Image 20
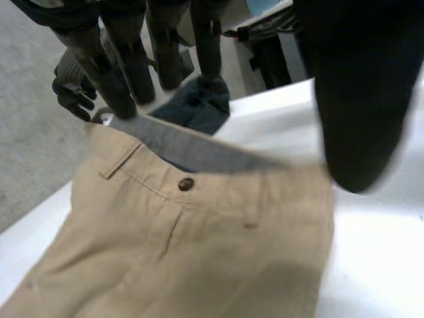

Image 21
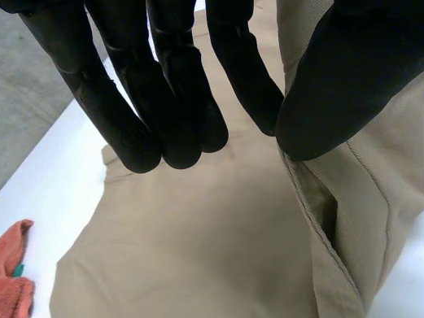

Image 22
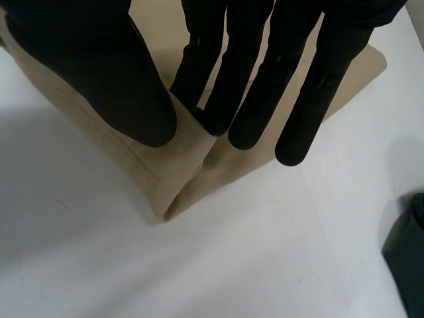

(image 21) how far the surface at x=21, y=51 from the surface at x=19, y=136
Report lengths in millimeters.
approximately 177 mm
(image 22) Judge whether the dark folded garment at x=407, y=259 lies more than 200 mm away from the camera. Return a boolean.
true
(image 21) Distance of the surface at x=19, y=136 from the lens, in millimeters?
approximately 699 mm
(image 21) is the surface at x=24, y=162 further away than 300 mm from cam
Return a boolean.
true
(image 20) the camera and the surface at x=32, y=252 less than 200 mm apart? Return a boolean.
false
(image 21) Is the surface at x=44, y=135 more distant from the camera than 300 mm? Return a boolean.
true
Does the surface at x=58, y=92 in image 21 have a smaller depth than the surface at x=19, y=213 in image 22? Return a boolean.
false
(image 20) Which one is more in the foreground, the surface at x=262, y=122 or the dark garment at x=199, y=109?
the surface at x=262, y=122
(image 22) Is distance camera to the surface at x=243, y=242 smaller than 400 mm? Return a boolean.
true
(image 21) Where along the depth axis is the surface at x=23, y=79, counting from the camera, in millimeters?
approximately 688 mm
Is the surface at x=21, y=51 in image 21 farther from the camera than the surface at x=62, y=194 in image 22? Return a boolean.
true
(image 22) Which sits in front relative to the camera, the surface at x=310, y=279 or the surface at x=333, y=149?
the surface at x=310, y=279
